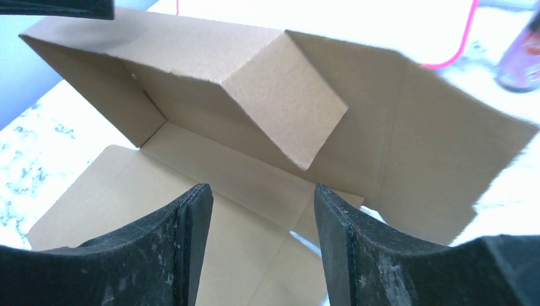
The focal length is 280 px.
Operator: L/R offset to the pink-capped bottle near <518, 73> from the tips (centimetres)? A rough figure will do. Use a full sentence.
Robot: In the left-right direction, the pink-capped bottle near <518, 73> is displaced from the claw by 27 cm right.
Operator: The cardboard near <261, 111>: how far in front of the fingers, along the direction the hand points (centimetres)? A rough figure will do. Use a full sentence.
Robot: The remaining forward travel before the fingers are even with the cardboard near <261, 111> is 2 cm.
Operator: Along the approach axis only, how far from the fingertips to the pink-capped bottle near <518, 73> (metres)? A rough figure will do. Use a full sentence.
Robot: The axial distance from the jaws to the pink-capped bottle near <518, 73> is 0.17 m.
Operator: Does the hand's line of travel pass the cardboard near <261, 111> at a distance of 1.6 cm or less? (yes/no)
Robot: No
